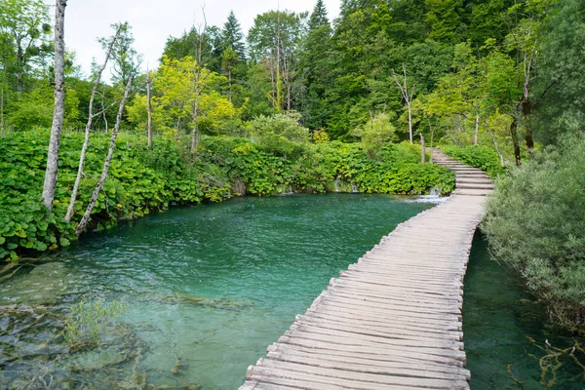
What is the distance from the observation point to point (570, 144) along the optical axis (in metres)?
6.32

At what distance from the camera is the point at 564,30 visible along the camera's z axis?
9039 millimetres

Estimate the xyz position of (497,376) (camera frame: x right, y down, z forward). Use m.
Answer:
(2.47, 2.19, 4.23)

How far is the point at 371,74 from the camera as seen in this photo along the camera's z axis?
108 ft

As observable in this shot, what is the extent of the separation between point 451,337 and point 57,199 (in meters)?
10.3

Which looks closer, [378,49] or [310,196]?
[310,196]

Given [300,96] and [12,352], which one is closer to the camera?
[12,352]

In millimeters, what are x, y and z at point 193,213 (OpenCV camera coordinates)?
(-4041, 736, 14375)

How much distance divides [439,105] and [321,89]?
20020 mm

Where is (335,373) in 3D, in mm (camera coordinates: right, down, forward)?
(409, 1687, 3320)

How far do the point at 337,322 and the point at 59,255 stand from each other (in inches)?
292

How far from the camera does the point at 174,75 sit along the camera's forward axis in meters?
16.0

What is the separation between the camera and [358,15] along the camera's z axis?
34.8 metres

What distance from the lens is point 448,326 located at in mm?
4246

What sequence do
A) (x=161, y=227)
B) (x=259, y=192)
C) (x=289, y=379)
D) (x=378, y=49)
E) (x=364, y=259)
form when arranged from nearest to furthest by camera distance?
1. (x=289, y=379)
2. (x=364, y=259)
3. (x=161, y=227)
4. (x=259, y=192)
5. (x=378, y=49)

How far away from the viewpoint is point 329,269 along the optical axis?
8.01 meters

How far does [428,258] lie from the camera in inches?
270

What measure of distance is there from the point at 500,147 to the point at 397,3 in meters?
25.9

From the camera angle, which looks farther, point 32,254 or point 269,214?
point 269,214

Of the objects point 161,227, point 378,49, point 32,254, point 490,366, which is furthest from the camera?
point 378,49

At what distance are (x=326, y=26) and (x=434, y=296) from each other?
38.2 m

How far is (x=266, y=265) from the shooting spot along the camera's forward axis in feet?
27.1

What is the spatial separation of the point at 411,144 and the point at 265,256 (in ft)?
50.8
